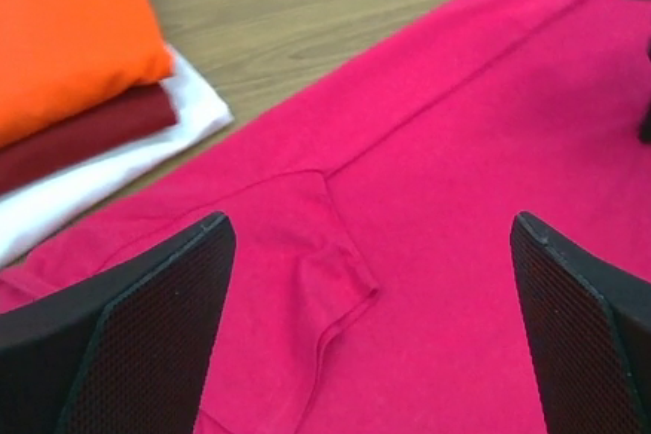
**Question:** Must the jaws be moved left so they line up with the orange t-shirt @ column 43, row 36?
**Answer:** yes

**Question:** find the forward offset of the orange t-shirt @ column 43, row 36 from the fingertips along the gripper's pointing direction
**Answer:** roughly 0.257 metres

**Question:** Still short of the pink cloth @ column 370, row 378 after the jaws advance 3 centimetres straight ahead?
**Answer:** yes

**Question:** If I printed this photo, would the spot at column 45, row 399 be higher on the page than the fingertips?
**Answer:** no

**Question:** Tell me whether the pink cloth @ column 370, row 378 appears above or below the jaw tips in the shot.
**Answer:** below

